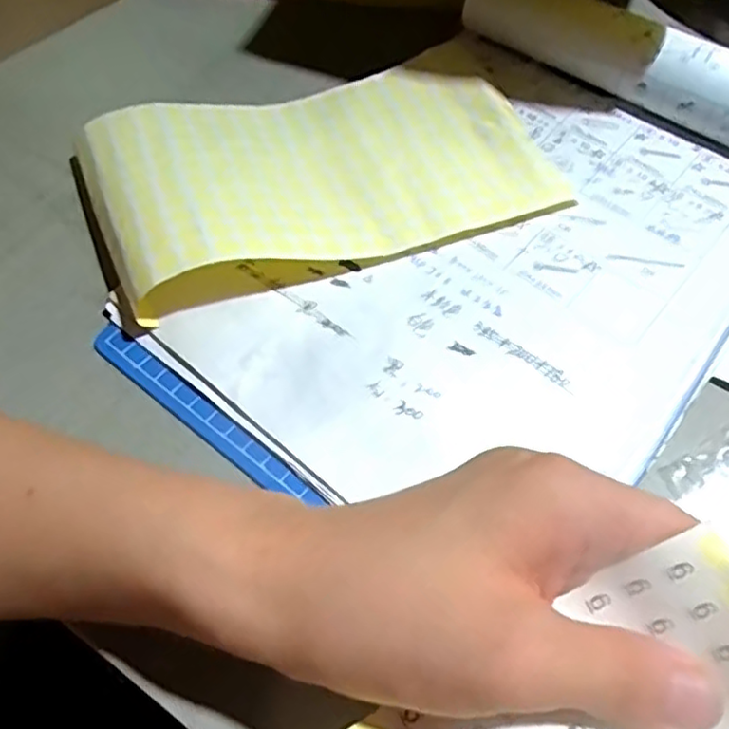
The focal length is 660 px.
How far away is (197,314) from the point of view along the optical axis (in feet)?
0.926

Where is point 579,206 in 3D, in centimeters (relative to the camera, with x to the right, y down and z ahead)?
(10.3, -7.6, 31.6)

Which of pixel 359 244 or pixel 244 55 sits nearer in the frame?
pixel 359 244

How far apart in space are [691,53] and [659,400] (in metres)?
0.183

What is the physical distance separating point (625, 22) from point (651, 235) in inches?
4.59

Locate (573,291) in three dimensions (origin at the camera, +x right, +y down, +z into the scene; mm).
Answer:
(93, -32, 294)

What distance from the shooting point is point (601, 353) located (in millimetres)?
276

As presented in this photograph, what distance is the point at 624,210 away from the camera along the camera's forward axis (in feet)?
1.038

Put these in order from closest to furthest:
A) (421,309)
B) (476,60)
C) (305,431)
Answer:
(305,431)
(421,309)
(476,60)

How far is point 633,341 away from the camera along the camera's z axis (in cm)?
28.1

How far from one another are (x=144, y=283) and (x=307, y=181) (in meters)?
0.095

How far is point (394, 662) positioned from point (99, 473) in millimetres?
103

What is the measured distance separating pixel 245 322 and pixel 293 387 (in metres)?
0.039

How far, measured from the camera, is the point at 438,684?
0.498 feet

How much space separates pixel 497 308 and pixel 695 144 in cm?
15.1

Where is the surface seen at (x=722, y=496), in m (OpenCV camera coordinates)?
(0.137, 0.051, 0.251)

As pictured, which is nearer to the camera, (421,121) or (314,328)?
(314,328)

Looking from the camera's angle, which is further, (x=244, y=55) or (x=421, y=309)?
(x=244, y=55)

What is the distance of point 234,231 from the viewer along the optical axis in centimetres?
27.0

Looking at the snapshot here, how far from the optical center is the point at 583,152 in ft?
1.093

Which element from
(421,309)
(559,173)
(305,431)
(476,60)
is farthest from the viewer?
(476,60)

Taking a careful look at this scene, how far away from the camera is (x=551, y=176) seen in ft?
1.052

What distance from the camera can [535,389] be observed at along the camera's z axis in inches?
10.52
